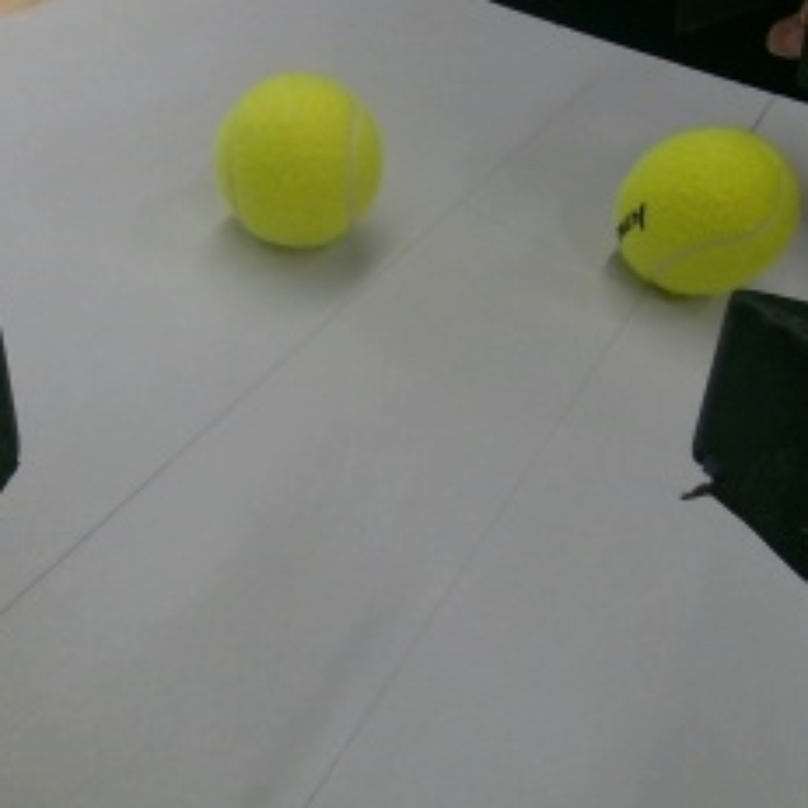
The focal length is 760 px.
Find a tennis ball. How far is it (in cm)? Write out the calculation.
Pixel: (708, 208)
Edge pixels: (706, 131), (706, 292)
Apparent size = 292 - 131 = 161 px
Physical size ~ 6.1 cm
Depth = focal length * physical size / apparent size = 760 * 6.1 / 161 = 28.8 cm
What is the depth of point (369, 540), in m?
0.218
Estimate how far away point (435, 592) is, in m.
0.207
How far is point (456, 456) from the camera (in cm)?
24.5
